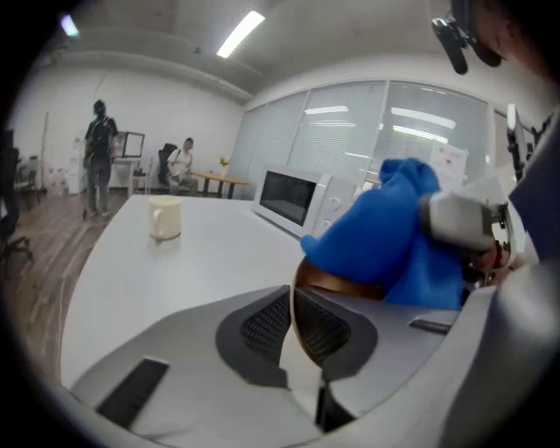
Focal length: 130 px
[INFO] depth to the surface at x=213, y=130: 2.61 meters.
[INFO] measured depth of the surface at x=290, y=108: 1.78 meters.
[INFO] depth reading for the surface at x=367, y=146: 1.10 meters.
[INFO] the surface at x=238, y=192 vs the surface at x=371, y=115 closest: The surface at x=371, y=115.
